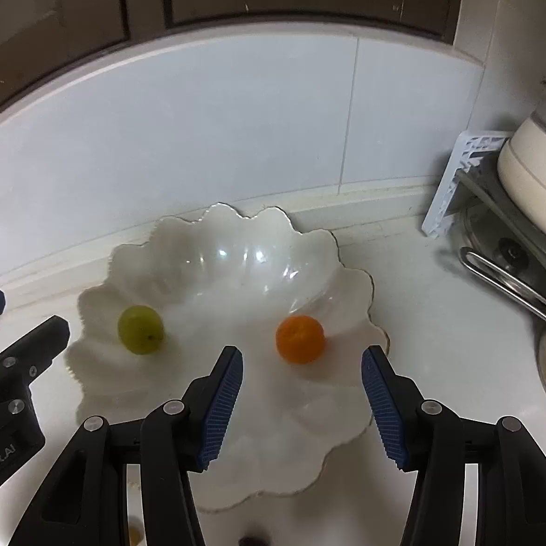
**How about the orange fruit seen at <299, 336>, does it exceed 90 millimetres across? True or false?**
false

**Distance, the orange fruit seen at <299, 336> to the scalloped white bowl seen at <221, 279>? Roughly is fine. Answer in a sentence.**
The vector from the orange fruit seen at <299, 336> to the scalloped white bowl seen at <221, 279> has a length of 119 millimetres.

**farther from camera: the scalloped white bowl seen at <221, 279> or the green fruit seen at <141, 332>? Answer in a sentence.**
Ranking the scalloped white bowl seen at <221, 279> and the green fruit seen at <141, 332> by depth, the farther comes out as the scalloped white bowl.

